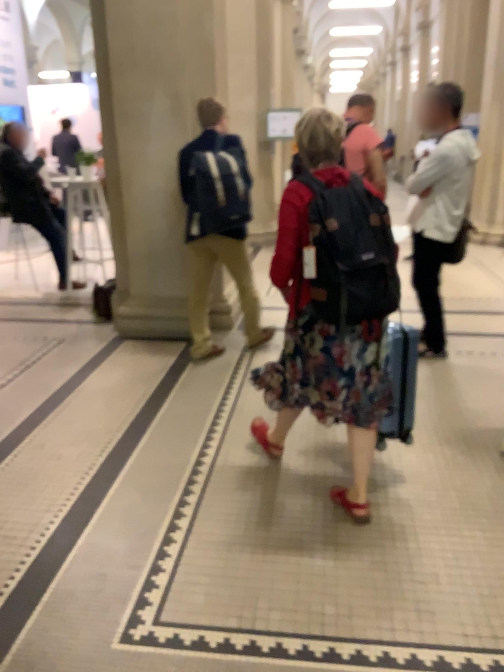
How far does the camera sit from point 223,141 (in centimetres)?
360

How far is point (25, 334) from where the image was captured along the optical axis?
4.57 m

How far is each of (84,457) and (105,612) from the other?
103 cm

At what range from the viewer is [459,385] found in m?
3.56

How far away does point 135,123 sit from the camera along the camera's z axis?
4.14m

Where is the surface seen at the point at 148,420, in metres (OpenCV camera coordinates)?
(-0.57, 0.46, 3.20)

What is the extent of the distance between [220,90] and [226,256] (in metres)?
1.48

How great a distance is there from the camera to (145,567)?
2.09m

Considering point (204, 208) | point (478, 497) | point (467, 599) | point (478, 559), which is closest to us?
point (467, 599)

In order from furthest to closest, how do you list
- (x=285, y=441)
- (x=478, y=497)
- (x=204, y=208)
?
(x=204, y=208) > (x=285, y=441) > (x=478, y=497)

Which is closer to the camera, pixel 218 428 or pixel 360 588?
pixel 360 588

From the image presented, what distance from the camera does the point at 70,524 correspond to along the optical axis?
233 cm

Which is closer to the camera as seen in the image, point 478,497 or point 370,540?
point 370,540

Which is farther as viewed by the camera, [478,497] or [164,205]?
[164,205]

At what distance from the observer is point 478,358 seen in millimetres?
3981

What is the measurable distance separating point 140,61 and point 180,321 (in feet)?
6.10

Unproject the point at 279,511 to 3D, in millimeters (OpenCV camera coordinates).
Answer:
(115, 726, 2401)

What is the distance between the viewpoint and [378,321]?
6.70 feet

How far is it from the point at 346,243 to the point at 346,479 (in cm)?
114

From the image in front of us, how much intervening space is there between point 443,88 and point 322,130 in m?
1.86

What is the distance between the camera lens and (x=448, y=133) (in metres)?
3.52

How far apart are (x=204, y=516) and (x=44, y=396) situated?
1596 mm

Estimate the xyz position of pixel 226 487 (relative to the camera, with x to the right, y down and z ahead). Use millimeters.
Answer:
(-114, 670, 2569)
